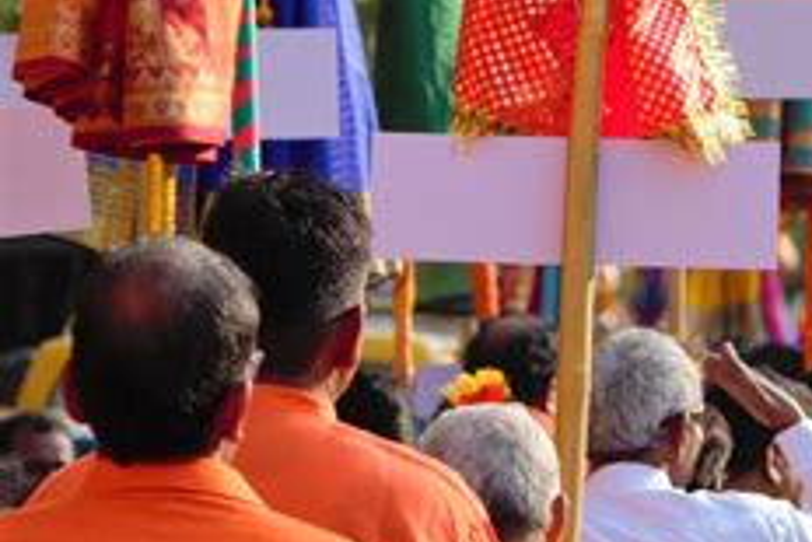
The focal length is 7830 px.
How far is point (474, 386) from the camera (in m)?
16.867
